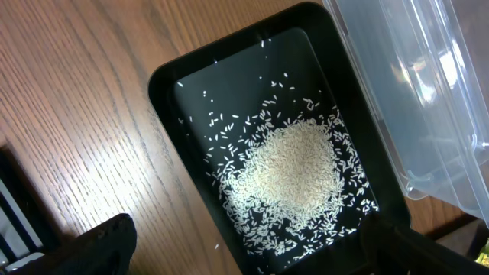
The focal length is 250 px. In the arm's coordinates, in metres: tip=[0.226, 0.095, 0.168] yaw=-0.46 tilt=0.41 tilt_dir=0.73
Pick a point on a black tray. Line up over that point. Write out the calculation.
Black tray: at (304, 53)
Spot straight below the gripper: (219, 157)
Offset right in the image ~ 0.091 m
Offset up in the image ~ 0.113 m
Image right, in the arm's axes = (cos(yaw), sin(yaw)) = (cos(-0.46), sin(-0.46)) = (0.896, -0.444)
Image up, in the arm's axes = (-sin(yaw), cos(yaw)) = (0.444, 0.896)
Move = offset right * image right + offset up * image up = 0.091 * (0.896, -0.444) + 0.113 * (0.444, 0.896) = (0.132, 0.061) m
Target = tip + move = (0.226, 0.095) + (0.132, 0.061) = (0.358, 0.156) m
Distance to move = sqrt(0.132**2 + 0.061**2) = 0.145 m
Already lined up (within 0.02 m)? 0.145 >= 0.02, so no
